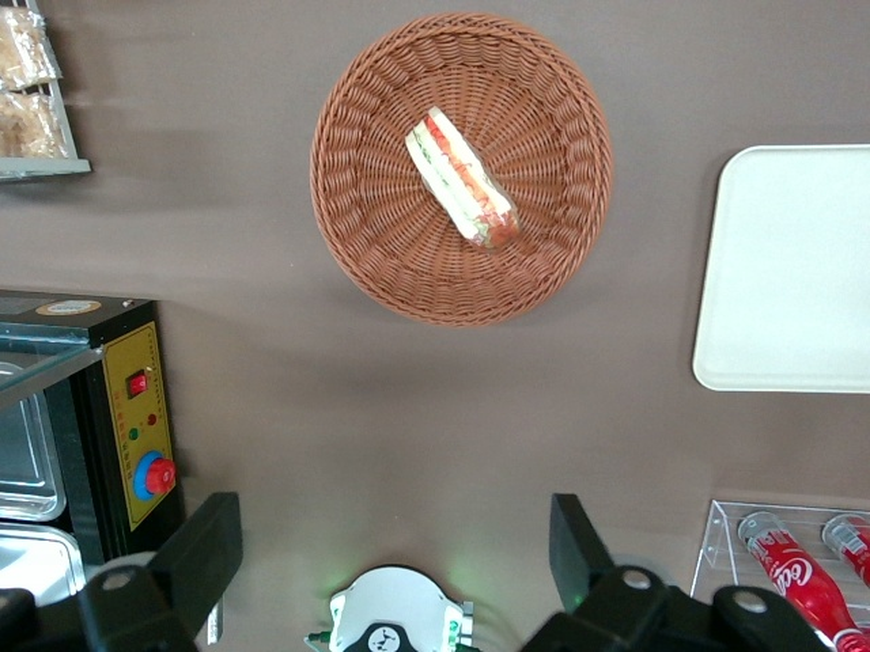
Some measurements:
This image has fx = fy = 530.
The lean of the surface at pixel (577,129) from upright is 27 deg.
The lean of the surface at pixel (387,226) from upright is 87 deg.
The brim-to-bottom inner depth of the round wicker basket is 4.3 cm.
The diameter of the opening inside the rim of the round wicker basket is 27.4 cm.
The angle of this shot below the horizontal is 72 deg.
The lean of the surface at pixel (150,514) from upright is 1 deg.
